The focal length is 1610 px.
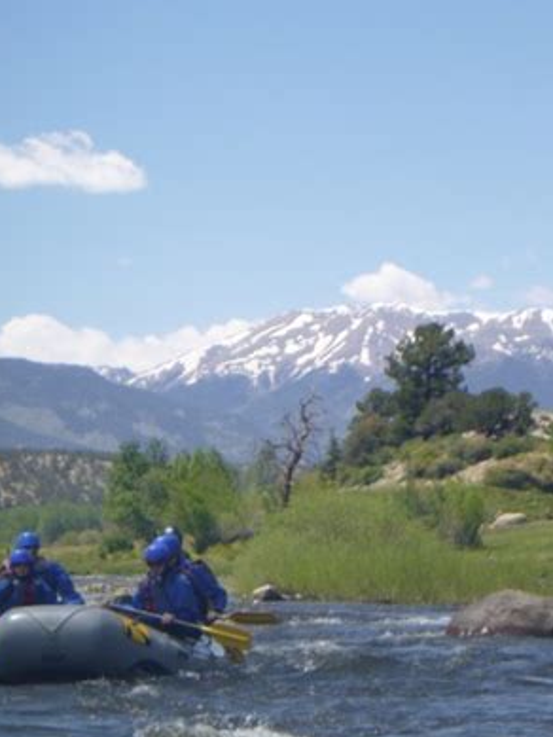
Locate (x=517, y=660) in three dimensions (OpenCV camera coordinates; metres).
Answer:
(3.23, 3.90, 21.39)

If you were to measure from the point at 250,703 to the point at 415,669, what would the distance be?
352 cm

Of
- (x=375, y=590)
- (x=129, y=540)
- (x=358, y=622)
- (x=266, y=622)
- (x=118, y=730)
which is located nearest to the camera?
(x=118, y=730)

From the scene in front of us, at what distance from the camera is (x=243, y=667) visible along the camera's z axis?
21231 millimetres

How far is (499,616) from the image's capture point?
2521cm

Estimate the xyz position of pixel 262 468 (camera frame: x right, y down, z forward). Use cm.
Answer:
(-60, 423, 6779)

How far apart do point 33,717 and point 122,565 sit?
42.5 m

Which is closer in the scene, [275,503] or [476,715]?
[476,715]

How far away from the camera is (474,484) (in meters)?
66.9

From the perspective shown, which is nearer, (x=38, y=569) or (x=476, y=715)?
(x=476, y=715)

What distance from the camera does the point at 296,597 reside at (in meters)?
37.0

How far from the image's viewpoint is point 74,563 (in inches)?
2492

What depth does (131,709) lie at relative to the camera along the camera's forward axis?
55.3 ft

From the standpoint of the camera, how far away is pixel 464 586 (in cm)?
3448

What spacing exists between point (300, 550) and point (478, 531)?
1424cm

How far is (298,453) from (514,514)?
8.67 m

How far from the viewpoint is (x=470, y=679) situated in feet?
63.2

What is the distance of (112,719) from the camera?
16106mm

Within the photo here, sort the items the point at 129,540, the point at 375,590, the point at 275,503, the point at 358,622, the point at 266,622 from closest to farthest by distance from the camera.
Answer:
the point at 266,622, the point at 358,622, the point at 375,590, the point at 275,503, the point at 129,540

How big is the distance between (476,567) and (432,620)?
6469 mm

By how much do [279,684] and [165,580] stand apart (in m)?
3.16

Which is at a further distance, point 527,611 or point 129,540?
point 129,540

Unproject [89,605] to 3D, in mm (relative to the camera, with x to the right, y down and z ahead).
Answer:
(-2273, 2890, 19702)
